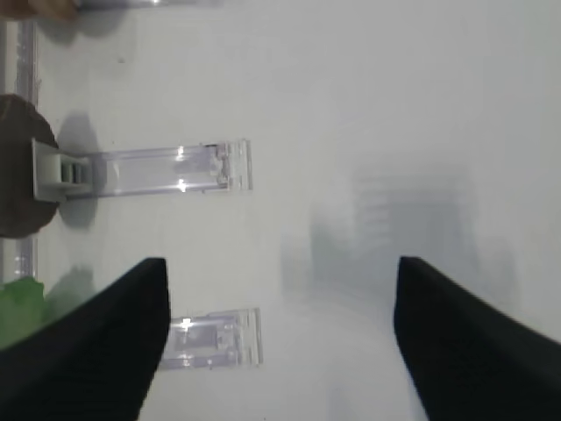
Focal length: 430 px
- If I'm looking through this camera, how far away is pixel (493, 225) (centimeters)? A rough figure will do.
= 32
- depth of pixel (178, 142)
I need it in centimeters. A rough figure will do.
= 33
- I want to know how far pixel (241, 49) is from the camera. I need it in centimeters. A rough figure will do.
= 33
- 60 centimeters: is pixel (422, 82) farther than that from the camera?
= Nope
